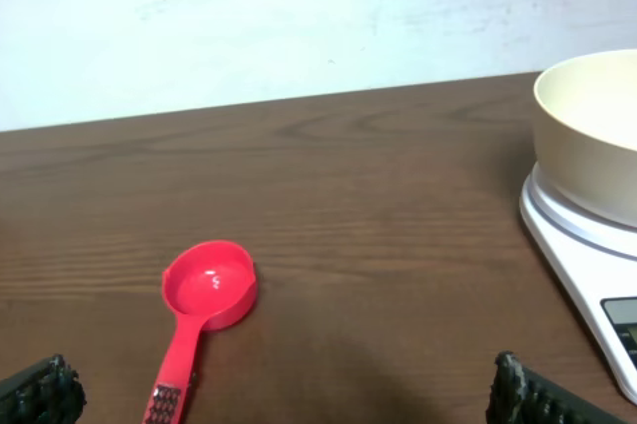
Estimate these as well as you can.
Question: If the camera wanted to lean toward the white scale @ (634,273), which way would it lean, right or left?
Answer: Right

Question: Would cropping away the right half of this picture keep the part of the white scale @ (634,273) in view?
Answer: No

